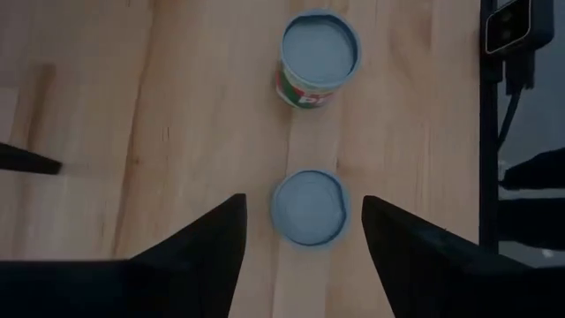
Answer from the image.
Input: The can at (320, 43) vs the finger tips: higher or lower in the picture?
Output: The can at (320, 43) is higher in the picture.
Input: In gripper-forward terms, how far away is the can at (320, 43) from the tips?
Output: Something like 14.6 centimetres.
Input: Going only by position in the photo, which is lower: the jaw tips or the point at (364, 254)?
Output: In the photo, the point at (364, 254) appears lower than the jaw tips.
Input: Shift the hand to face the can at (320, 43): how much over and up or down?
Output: Go 1.8 centimetres to the right and 6.6 centimetres up.
